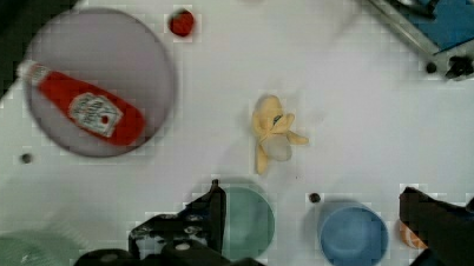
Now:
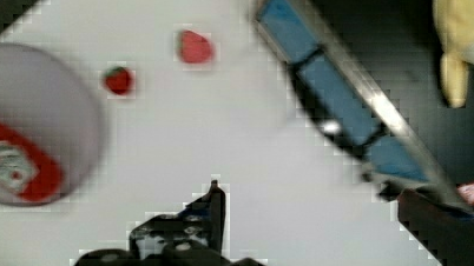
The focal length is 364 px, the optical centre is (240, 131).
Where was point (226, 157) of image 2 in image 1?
hidden
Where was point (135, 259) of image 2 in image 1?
on the gripper
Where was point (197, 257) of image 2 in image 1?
on the gripper
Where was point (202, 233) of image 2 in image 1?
on the gripper
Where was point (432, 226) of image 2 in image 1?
on the gripper
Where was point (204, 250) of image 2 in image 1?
on the gripper
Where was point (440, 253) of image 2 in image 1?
on the gripper
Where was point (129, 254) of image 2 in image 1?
on the gripper
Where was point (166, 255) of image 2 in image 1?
on the gripper
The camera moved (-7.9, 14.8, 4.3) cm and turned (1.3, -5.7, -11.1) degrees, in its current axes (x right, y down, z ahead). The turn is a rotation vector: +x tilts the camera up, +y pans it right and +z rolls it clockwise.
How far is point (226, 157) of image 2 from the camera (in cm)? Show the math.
Same point in image 1: hidden, so can't triangulate
Depth: about 56.2 cm
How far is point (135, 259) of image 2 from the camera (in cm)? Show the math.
Same point in image 1: it moves with the camera, so can't triangulate
Depth: about 9.8 cm
